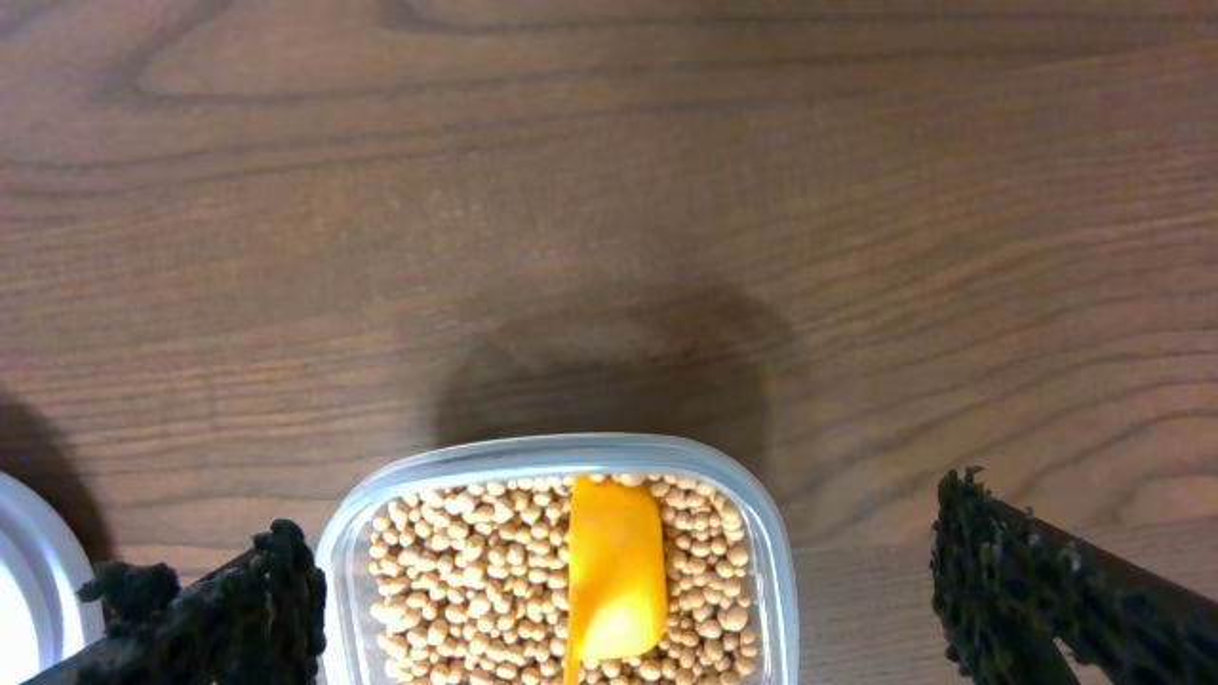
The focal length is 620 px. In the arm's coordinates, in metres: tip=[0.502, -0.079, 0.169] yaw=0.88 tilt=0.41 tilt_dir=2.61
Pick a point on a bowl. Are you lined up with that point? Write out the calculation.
Bowl: at (598, 453)
Spot straight below the gripper: (627, 435)
Gap right in the picture ≈ -0.010 m
Gap up in the picture ≈ -0.005 m
Picture right, in the arm's axes = (cos(yaw), sin(yaw)) = (cos(0.88), sin(0.88)) = (0.637, 0.771)
Picture up, in the arm's axes = (-sin(yaw), cos(yaw)) = (-0.771, 0.637)
Move = gap right × picture right + gap up × picture up = -0.010 × (0.637, 0.771) + (-0.005) × (-0.771, 0.637) = (-0.003, -0.011) m
New position = tip + move = (0.502, -0.079) + (-0.003, -0.011) = (0.499, -0.090) m
Distance to move = √((-0.003)² + (-0.011)²) = 0.011 m
Lined up (within 0.02 m)? 0.011 < 0.02, so yes
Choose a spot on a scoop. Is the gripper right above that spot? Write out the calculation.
Scoop: at (619, 592)
Spot straight below the gripper: (627, 435)
Gap right in the picture ≈ -0.002 m
Gap up in the picture ≈ -0.051 m
Picture right, in the arm's axes = (cos(yaw), sin(yaw)) = (cos(0.88), sin(0.88)) = (0.637, 0.771)
Picture up, in the arm's axes = (-sin(yaw), cos(yaw)) = (-0.771, 0.637)
Move = gap right × picture right + gap up × picture up = -0.002 × (0.637, 0.771) + (-0.051) × (-0.771, 0.637) = (0.038, -0.034) m
New position = tip + move = (0.502, -0.079) + (0.038, -0.034) = (0.540, -0.113) m
Distance to move = √(0.038² + (-0.034)²) = 0.051 m
Lined up (within 0.02 m)? 0.051 ≥ 0.02, so no
